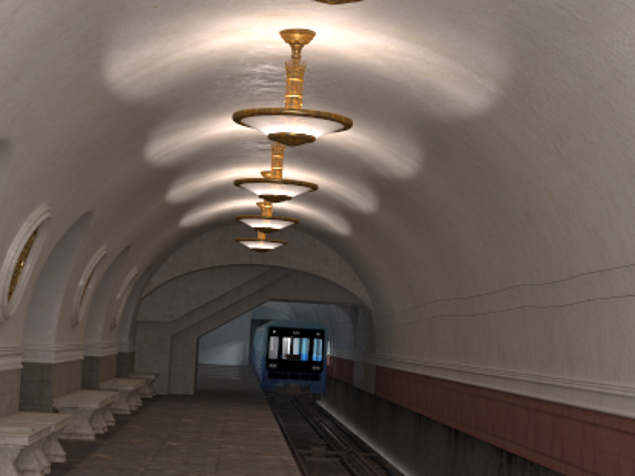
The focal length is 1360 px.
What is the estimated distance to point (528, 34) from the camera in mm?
9311

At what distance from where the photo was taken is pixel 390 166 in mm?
16937

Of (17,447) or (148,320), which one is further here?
(148,320)

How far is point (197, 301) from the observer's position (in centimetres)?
3120

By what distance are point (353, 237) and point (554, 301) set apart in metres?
12.5

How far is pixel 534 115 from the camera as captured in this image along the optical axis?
426 inches

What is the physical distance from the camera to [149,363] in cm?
3178

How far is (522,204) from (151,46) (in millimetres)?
4199

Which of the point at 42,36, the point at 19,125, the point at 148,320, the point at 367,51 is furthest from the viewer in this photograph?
the point at 148,320

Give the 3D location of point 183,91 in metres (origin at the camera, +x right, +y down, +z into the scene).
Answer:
(-1.30, -1.42, 13.19)

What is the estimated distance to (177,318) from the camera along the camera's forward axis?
3114 centimetres

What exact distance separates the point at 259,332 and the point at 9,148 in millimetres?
43125

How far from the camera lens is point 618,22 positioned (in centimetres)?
806

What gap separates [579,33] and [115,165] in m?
7.56

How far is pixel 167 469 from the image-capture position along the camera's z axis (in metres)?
14.5

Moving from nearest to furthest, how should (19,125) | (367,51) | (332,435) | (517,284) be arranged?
(19,125), (367,51), (517,284), (332,435)

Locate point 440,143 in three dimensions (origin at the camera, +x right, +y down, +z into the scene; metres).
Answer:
(1.27, -0.97, 14.00)

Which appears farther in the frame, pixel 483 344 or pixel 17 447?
pixel 483 344

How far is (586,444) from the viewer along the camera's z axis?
1237 cm

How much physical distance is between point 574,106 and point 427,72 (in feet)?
6.87

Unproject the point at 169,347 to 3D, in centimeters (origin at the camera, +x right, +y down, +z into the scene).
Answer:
(-347, 257, 3183)

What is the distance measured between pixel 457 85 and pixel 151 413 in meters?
13.9

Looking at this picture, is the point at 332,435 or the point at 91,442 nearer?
the point at 91,442
